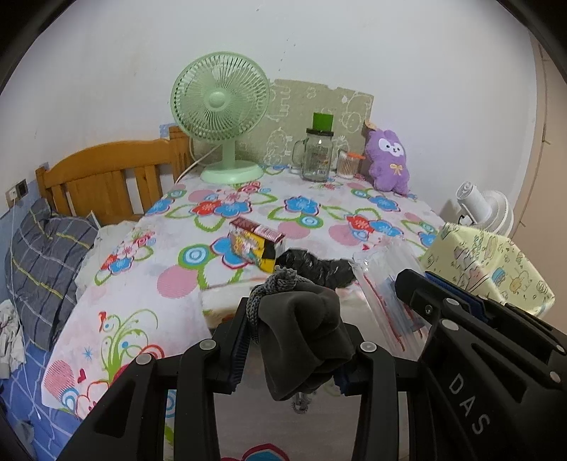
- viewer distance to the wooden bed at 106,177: 58.7cm
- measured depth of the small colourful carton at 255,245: 26.4cm
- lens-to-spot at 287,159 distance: 65.9cm
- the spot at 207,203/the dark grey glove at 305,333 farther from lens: The spot at 207,203
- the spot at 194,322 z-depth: 20.4cm
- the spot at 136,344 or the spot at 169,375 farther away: The spot at 136,344
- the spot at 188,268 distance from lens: 26.6cm
